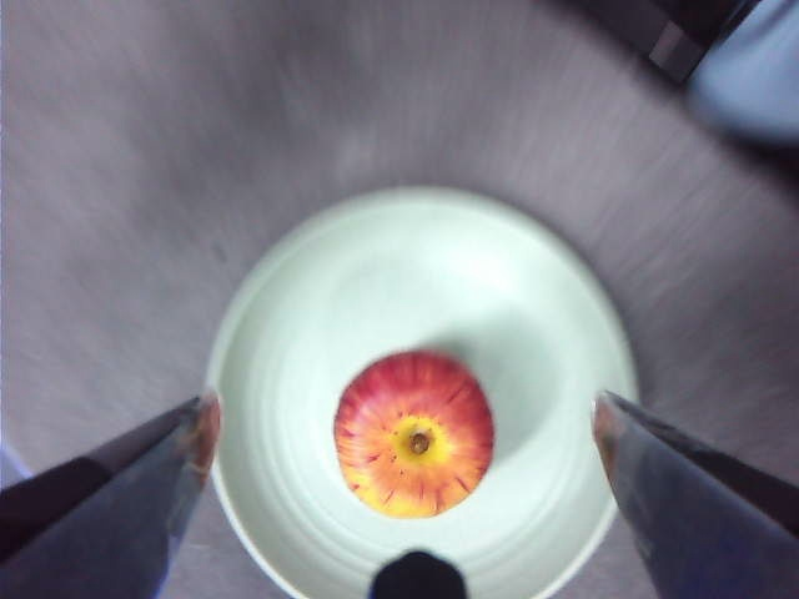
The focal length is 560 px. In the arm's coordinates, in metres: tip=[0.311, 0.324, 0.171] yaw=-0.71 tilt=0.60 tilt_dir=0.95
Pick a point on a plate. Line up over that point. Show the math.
Plate: at (375, 288)
Spot straight below the gripper: (418, 413)
Offset right in the image ≈ -0.025 m
Offset up in the image ≈ 0.063 m
Image right, in the arm's axes = (cos(yaw), sin(yaw)) = (cos(-0.71), sin(-0.71)) = (0.758, -0.652)
Image up, in the arm's axes = (-sin(yaw), cos(yaw)) = (0.652, 0.758)
Move = offset right * image right + offset up * image up = -0.025 * (0.758, -0.652) + 0.063 * (0.652, 0.758) = (0.022, 0.064) m
New position = tip + move = (0.311, 0.324) + (0.022, 0.064) = (0.333, 0.388) m
Distance to move = sqrt(0.022^2 + 0.064^2) = 0.068 m
Lined up to begin with (within 0.02 m)? 0.068 >= 0.02, so no
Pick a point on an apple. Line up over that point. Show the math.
Apple: at (415, 433)
Spot straight below the gripper: (418, 413)
Offset right in the image ≈ -0.001 m
Offset up in the image ≈ -0.008 m
Image right, in the arm's axes = (cos(yaw), sin(yaw)) = (cos(-0.71), sin(-0.71)) = (0.758, -0.652)
Image up, in the arm's axes = (-sin(yaw), cos(yaw)) = (0.652, 0.758)
Move = offset right * image right + offset up * image up = -0.001 * (0.758, -0.652) + (-0.008) * (0.652, 0.758) = (-0.006, -0.005) m
New position = tip + move = (0.311, 0.324) + (-0.006, -0.005) = (0.305, 0.319) m
Distance to move = sqrt((-0.006)^2 + (-0.005)^2) = 0.008 m
Lined up to begin with (within 0.02 m)? 0.008 < 0.02, so yes
